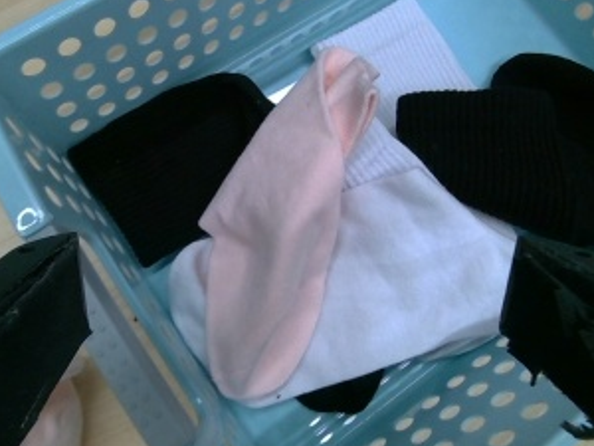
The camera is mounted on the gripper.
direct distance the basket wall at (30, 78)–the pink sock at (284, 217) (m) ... 0.109
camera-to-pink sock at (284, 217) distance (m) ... 0.171
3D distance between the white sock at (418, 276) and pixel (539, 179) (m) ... 0.067
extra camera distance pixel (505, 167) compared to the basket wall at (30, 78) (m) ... 0.049
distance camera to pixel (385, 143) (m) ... 0.196
